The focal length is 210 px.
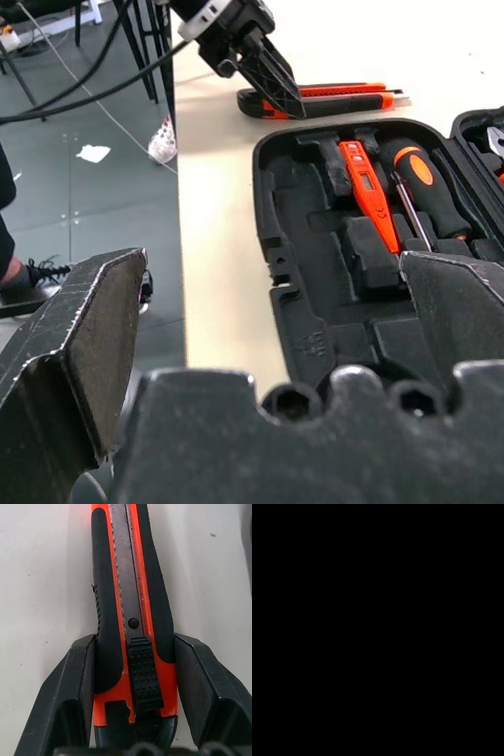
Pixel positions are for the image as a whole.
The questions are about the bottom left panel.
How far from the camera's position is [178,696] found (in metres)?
0.093

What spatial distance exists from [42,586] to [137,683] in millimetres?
65

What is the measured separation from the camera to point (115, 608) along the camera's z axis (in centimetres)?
9.0

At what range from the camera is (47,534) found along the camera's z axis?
0.105 meters

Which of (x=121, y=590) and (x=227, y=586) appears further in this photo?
(x=227, y=586)

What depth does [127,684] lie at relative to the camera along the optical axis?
8.5 cm

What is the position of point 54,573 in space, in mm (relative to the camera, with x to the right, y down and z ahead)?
(-36, -28, 101)

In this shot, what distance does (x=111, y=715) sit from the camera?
0.083 m

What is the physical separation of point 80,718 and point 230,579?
0.106 m

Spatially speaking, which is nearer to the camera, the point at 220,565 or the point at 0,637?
the point at 0,637

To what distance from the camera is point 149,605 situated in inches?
3.65

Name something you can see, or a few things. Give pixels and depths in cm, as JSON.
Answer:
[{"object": "knife", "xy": [129, 609], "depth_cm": 9.3}]

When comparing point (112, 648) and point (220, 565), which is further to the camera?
point (220, 565)

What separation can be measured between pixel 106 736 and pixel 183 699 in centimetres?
3.4

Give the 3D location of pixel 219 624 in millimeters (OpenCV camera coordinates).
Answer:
(49, -3, 110)

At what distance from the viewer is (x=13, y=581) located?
0.099 meters

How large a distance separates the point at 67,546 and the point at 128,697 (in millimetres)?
80

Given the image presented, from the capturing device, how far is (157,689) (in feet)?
0.277
